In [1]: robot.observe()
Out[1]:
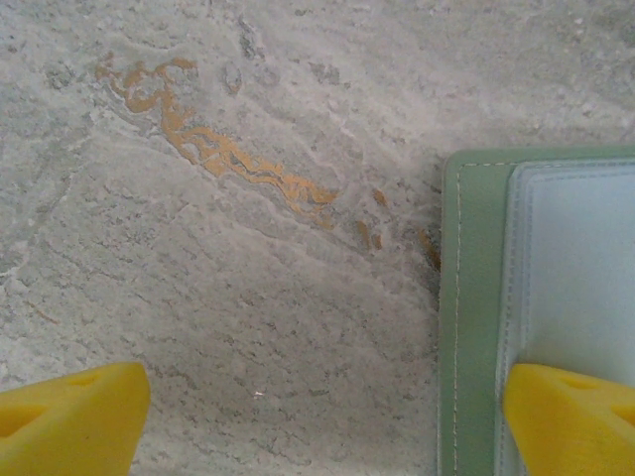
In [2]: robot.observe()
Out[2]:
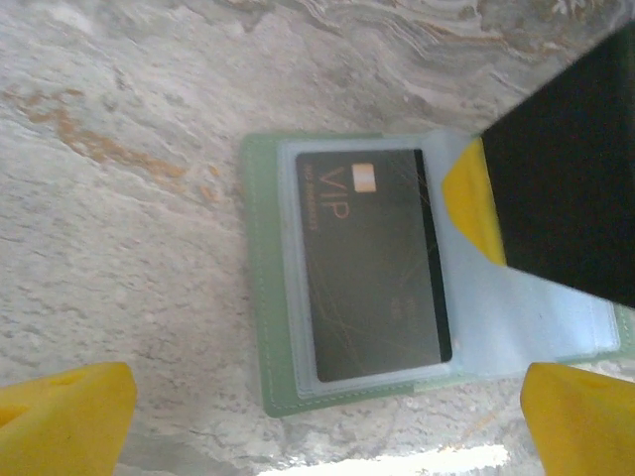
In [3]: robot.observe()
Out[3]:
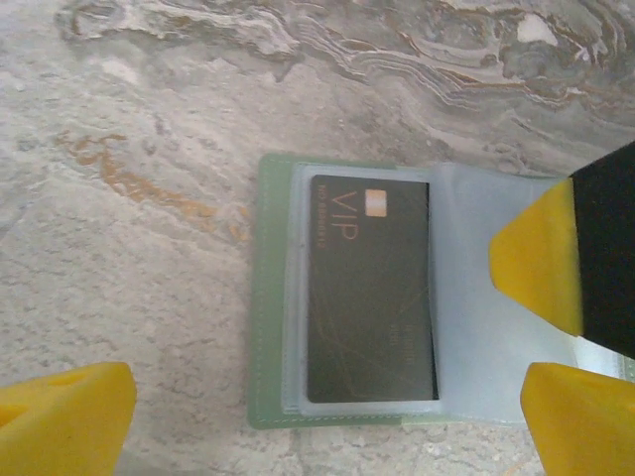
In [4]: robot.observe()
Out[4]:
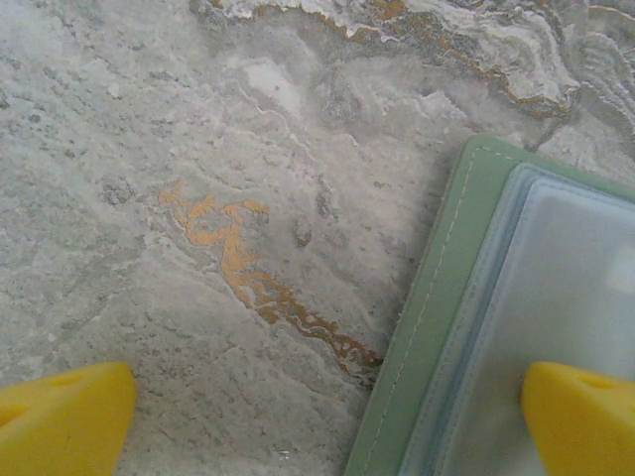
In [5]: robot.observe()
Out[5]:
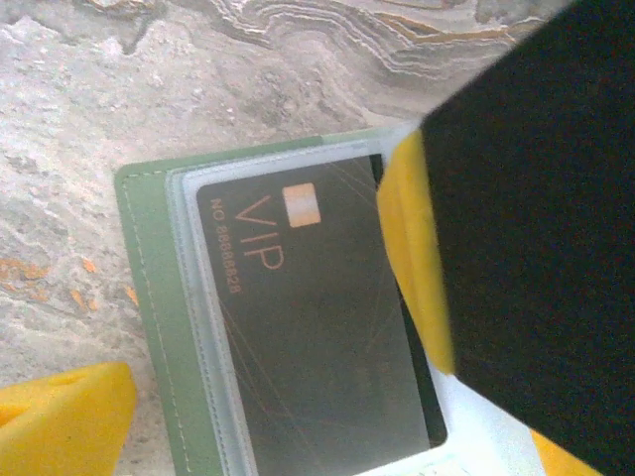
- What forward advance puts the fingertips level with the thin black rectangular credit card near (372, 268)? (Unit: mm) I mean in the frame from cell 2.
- The fingertips would come level with the thin black rectangular credit card near (372, 268) after a forward move of 61 millimeters.
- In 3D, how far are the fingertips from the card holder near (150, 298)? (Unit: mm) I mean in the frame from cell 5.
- The gap from the gripper tips to the card holder near (150, 298) is around 55 millimeters.
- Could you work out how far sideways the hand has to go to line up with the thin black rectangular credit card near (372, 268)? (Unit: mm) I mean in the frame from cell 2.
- The side-to-side move that centers the gripper on the thin black rectangular credit card near (372, 268) is 17 millimeters to the right.
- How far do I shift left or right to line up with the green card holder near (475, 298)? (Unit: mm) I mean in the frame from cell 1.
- The off-center distance of the green card holder near (475, 298) from the gripper centerline is 34 millimeters to the right.
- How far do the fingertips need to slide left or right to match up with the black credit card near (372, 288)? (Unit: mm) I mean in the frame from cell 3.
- Measured left/right from the fingertips, the black credit card near (372, 288) sits 17 millimeters to the right.
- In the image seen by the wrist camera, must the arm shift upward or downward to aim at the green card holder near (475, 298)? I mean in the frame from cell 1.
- In image space, the end effector points at the green card holder near (475, 298) after moving up.
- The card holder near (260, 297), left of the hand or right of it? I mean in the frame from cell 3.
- To center on the card holder near (260, 297), the arm must translate left.
